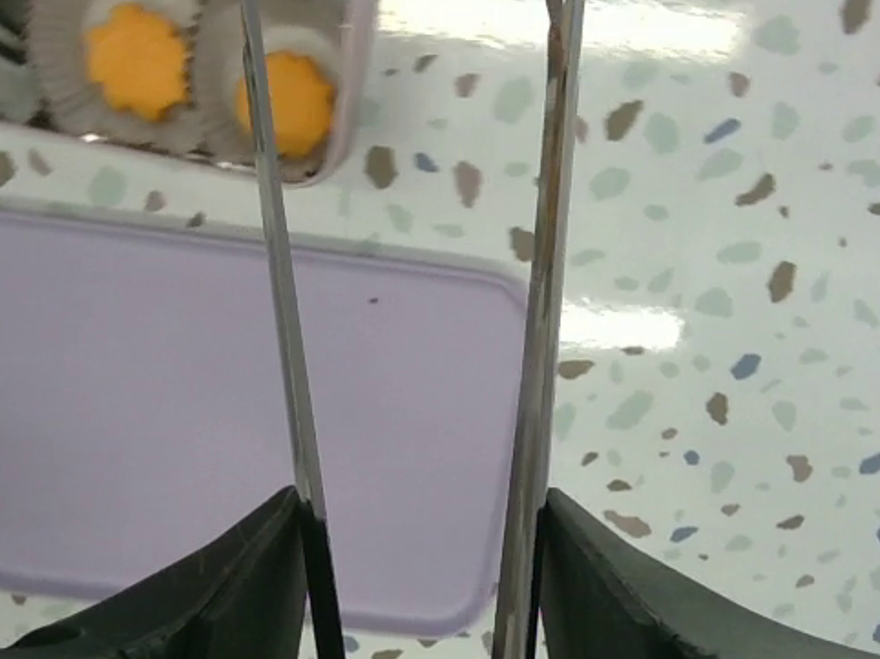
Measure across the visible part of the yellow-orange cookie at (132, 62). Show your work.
Real size ≈ 4.1 cm
Edges: (86, 62), (185, 62)
Size in the image = 185 - 86 = 99 px
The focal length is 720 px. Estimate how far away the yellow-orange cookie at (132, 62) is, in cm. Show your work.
Distance from the camera = focal length · real size / size in the image = 720 · 4.1 / 99 = 29.8 cm
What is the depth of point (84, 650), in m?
0.066
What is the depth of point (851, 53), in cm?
31.1
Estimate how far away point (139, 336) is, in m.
0.361
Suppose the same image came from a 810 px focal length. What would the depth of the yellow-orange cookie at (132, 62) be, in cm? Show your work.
Distance from the camera = focal length · real size / size in the image = 810 · 4.1 / 99 = 33.5 cm
